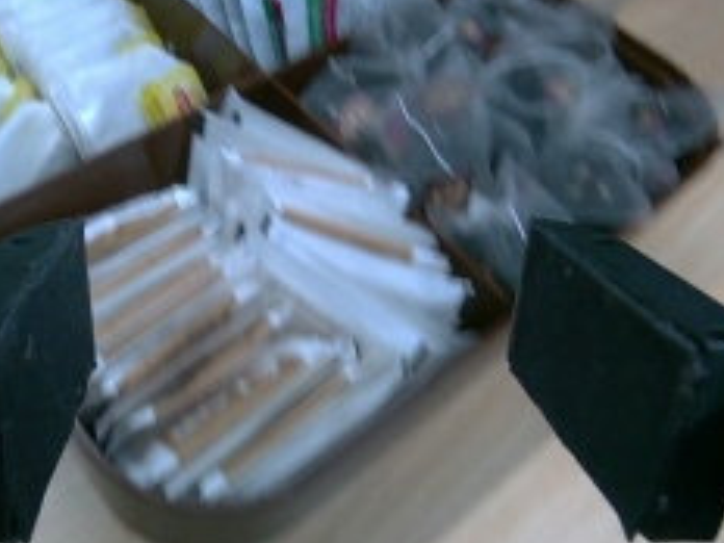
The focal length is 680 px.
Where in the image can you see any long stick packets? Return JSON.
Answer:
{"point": [251, 347]}
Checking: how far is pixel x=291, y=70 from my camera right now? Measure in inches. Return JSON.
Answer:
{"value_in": 10.1}
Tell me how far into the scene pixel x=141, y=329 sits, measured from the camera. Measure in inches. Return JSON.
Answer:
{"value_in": 7.3}
